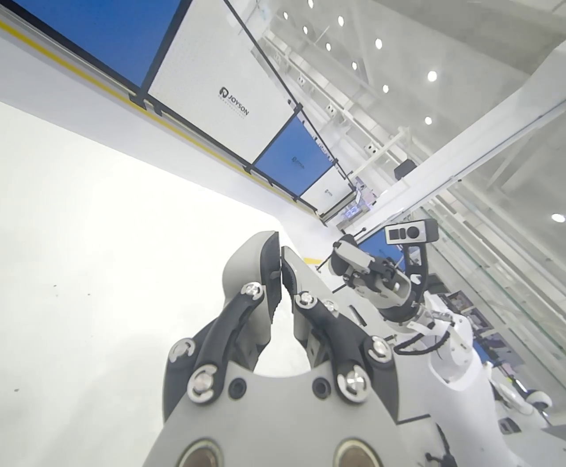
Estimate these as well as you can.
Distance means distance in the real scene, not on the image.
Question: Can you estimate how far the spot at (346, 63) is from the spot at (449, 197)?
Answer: 3.55m

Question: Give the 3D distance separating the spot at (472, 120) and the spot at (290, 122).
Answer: 2.94m

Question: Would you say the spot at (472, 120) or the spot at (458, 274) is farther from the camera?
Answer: The spot at (458, 274)

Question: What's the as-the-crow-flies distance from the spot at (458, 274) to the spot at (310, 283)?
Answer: 5.23m

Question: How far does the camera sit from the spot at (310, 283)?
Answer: 0.10m

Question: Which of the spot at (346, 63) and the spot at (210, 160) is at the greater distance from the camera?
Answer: The spot at (346, 63)

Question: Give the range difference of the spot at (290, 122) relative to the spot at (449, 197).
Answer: -1.88m

